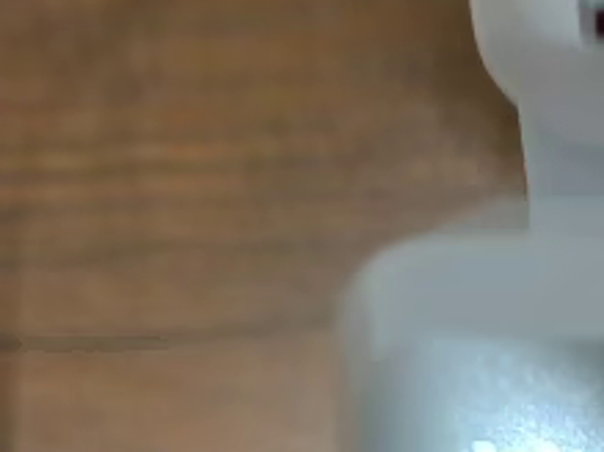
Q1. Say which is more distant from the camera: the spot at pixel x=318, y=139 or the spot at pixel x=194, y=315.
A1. The spot at pixel x=194, y=315.

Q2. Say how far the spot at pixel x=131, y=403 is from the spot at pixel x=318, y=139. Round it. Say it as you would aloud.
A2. Seven centimetres.

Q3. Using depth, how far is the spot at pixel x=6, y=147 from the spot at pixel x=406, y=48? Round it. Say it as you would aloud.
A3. Nine centimetres.

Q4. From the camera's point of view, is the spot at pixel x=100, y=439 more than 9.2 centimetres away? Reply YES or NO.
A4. YES.

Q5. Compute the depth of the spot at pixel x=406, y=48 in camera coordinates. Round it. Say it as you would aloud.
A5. Fourteen centimetres.

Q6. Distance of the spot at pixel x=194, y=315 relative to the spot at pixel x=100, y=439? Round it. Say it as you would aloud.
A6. Four centimetres.

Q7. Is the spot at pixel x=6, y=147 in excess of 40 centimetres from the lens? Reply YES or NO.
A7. NO.

